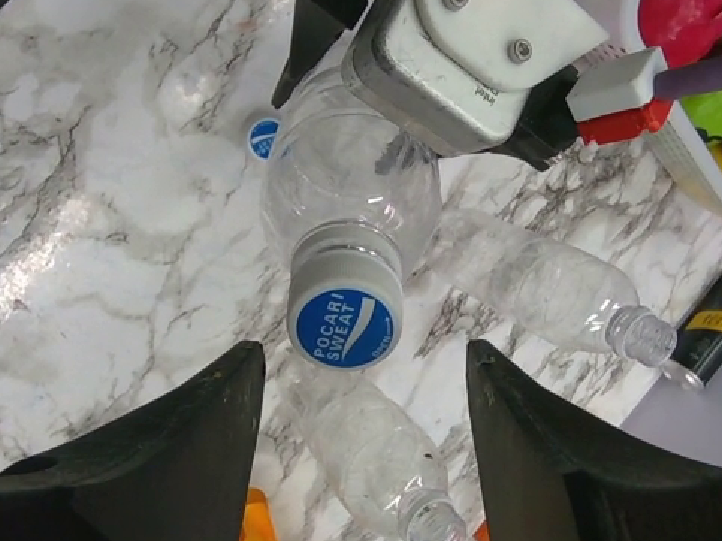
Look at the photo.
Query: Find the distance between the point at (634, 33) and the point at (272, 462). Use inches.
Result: 16.3 inches
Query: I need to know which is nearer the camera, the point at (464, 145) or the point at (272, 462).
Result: the point at (464, 145)
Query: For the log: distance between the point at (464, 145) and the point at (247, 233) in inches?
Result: 11.2 inches
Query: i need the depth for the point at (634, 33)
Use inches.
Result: 14.8 inches
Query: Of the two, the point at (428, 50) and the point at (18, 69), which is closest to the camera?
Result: the point at (428, 50)
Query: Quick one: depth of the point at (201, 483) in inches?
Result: 3.9 inches
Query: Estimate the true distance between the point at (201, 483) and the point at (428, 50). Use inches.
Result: 4.0 inches
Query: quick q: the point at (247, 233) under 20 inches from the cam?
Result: yes
